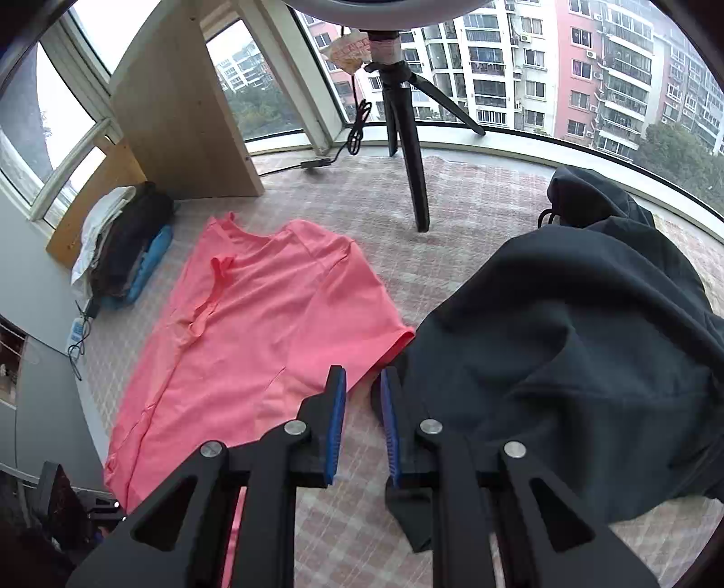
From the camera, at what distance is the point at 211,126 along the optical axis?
360 mm

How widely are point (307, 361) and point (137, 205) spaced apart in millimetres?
581

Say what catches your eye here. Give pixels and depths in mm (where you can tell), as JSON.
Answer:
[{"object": "black tripod", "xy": [407, 158], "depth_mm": 266}, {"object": "dark garment", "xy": [565, 362], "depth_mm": 128}, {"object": "pink sleeve", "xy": [388, 343], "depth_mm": 232}, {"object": "cable", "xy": [357, 131]}, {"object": "wooden board", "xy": [180, 113], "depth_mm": 352}]

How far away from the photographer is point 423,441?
0.070 meters

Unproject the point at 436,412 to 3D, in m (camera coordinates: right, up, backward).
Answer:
(0.051, -0.076, -0.177)

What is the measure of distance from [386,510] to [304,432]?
7.29 inches

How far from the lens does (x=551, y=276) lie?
152 mm

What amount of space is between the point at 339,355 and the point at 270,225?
0.255 metres

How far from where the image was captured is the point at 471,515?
42 millimetres

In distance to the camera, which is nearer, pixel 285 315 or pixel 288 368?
pixel 288 368

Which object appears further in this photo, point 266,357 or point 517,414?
point 266,357

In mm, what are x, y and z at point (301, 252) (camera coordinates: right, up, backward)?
(-76, 61, -335)

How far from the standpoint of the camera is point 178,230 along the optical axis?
52.4 centimetres

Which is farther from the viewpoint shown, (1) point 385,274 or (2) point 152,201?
(2) point 152,201

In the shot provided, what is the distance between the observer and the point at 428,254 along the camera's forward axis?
11.58 inches

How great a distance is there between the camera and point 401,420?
0.079m

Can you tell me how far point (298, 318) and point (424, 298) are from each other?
0.133m

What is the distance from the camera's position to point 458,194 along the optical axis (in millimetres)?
322
